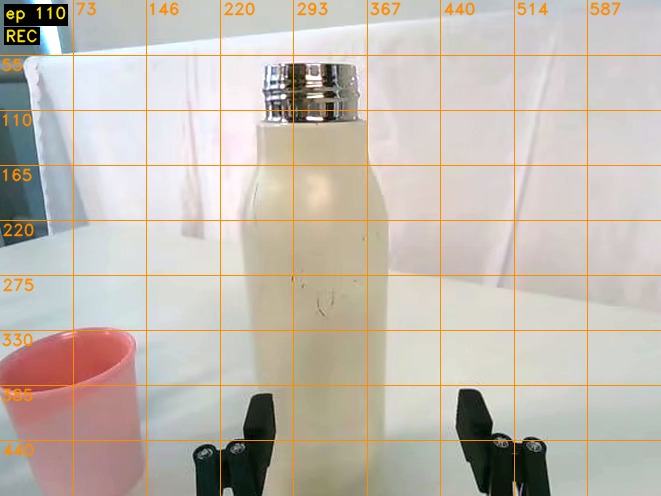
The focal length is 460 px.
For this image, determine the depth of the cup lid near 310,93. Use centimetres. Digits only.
16.6
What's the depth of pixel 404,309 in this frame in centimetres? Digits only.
49.3
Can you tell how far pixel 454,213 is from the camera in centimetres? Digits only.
58.8
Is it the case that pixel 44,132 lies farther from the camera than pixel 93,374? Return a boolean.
true
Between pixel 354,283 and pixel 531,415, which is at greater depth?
pixel 531,415
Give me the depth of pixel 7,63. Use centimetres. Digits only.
104.2
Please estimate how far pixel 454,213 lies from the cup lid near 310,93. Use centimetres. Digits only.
45.5
